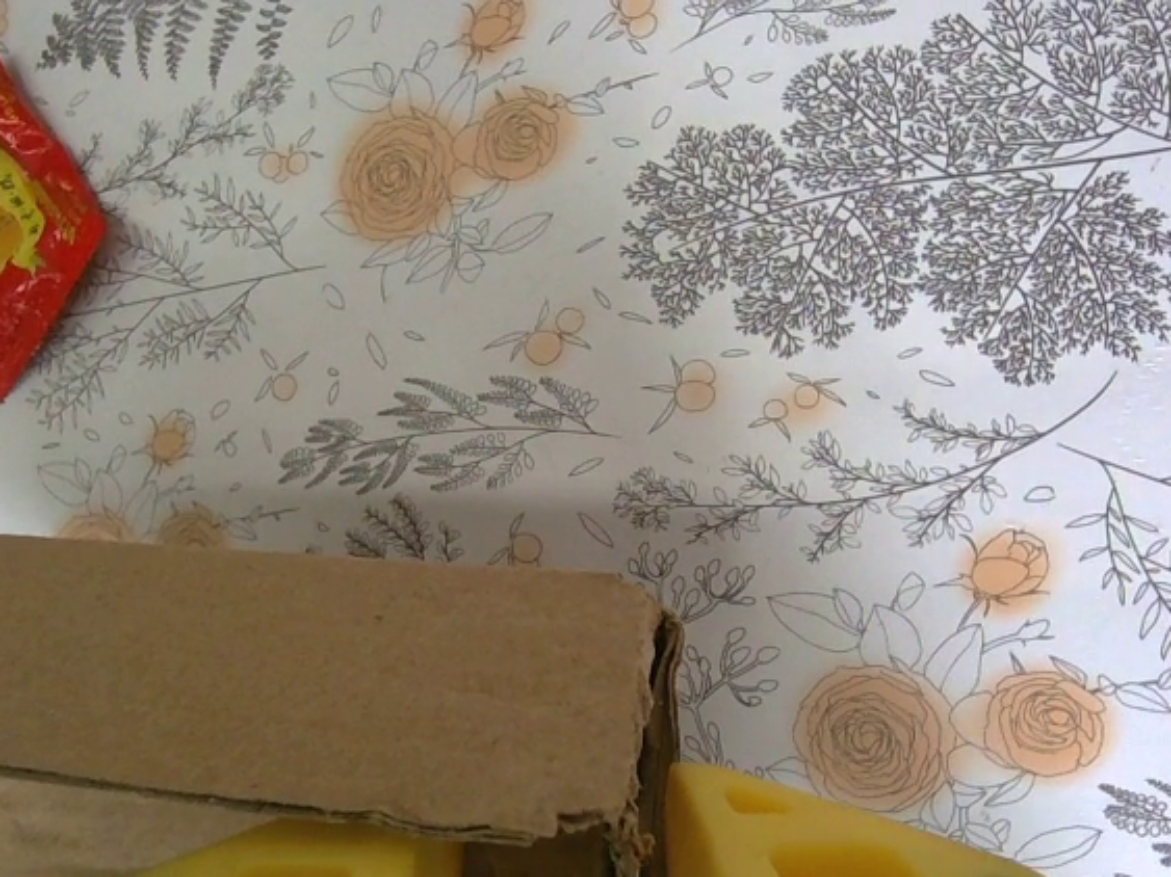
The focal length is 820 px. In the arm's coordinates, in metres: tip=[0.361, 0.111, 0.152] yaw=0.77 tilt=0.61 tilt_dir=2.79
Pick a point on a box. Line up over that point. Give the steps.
Box: at (448, 666)
Going straight down, the gripper lands at: (563, 807)
Offset right in the image ≈ -0.012 m
Offset up in the image ≈ 0.017 m
Image right, in the arm's axes = (cos(yaw), sin(yaw)) = (cos(0.77), sin(0.77)) = (0.718, 0.696)
Image up, in the arm's axes = (-sin(yaw), cos(yaw)) = (-0.696, 0.718)
Move = offset right × image right + offset up × image up = -0.012 × (0.718, 0.696) + 0.017 × (-0.696, 0.718) = (-0.020, 0.004) m
Target = tip + move = (0.361, 0.111) + (-0.020, 0.004) = (0.341, 0.115) m
Distance to move = √((-0.020)² + 0.004²) = 0.02040 m
Already lined up (within 0.02 m)? 0.02040 ≥ 0.02, so no
